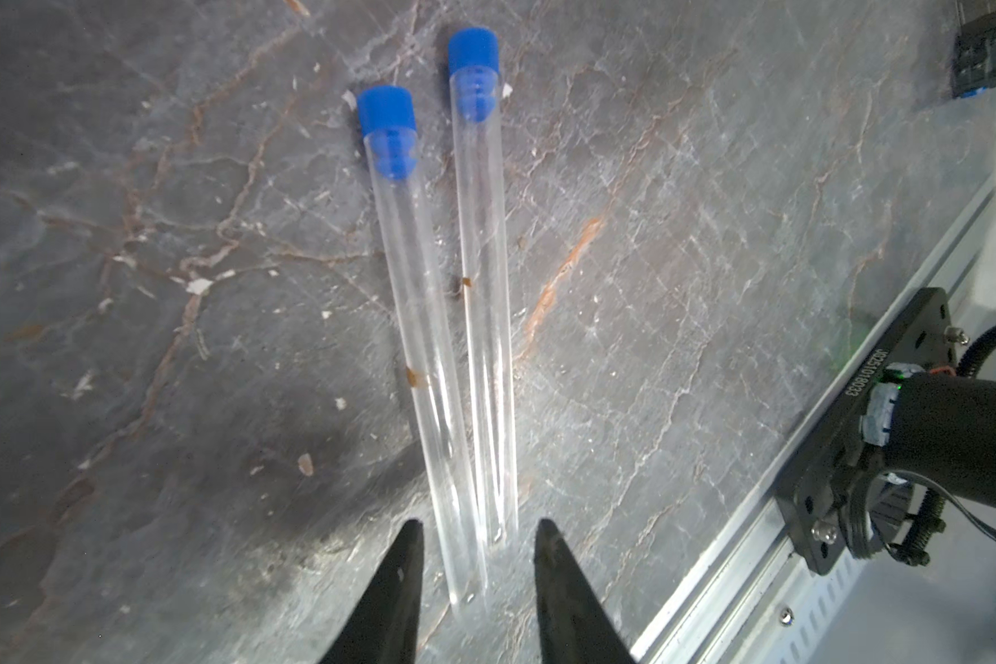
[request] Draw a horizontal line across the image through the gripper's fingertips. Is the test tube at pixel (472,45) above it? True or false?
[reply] True.
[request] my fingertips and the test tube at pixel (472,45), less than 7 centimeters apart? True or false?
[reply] False.
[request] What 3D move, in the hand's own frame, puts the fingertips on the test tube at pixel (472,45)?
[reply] Left by 0.1 centimeters, up by 10.8 centimeters, forward by 7.7 centimeters.
